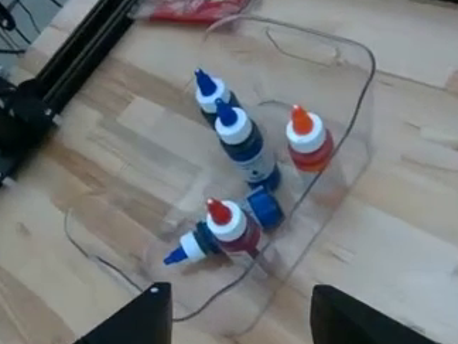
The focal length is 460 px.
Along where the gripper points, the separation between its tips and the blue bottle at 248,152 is 12 inches.
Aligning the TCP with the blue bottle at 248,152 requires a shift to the right.
